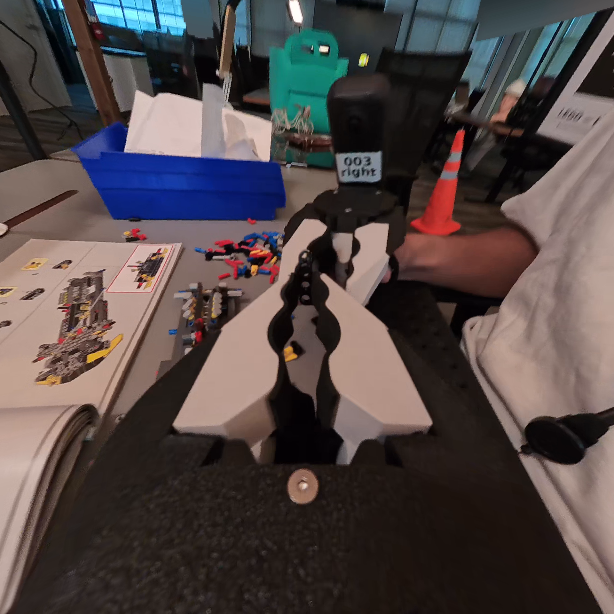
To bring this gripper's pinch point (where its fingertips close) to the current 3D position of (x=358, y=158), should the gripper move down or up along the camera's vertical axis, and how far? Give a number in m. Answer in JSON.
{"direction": "up", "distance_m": 0.113}

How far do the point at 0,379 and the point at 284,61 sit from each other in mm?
1294

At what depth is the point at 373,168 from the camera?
226 millimetres

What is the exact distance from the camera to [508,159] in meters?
2.764

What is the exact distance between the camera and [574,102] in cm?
49.1

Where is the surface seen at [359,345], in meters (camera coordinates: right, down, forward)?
(0.018, 0.013, 0.089)

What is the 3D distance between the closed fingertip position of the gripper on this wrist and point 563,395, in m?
0.225

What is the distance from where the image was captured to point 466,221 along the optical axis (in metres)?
2.497

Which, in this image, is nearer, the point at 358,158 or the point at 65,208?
the point at 358,158

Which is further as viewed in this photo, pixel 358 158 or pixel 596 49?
pixel 596 49

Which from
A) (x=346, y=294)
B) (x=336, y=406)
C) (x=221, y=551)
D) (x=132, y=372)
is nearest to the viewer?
(x=221, y=551)

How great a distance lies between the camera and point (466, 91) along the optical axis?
11.571ft

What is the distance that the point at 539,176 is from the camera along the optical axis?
10.581 feet

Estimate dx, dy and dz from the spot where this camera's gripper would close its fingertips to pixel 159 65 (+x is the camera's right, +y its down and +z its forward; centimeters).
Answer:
(-261.2, -426.2, 440.7)

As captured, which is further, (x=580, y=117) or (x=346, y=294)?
(x=580, y=117)

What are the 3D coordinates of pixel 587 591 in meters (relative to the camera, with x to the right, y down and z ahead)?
(0.154, 0.157, 0.142)

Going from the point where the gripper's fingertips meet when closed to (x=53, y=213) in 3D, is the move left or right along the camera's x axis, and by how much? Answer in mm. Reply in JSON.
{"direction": "left", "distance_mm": 408}

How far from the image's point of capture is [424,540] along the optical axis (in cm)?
4.3

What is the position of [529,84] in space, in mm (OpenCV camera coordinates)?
(3157, -3157, 3651)

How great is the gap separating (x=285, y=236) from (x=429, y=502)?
0.193 m

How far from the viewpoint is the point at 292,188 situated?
618mm

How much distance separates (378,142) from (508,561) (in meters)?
0.239

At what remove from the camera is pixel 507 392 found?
0.237m

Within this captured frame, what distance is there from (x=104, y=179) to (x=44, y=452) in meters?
0.381

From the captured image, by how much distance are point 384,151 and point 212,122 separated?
10.29 inches

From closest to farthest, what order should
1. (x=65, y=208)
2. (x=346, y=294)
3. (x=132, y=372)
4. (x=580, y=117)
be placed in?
1. (x=346, y=294)
2. (x=132, y=372)
3. (x=65, y=208)
4. (x=580, y=117)

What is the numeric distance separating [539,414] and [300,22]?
6.341m
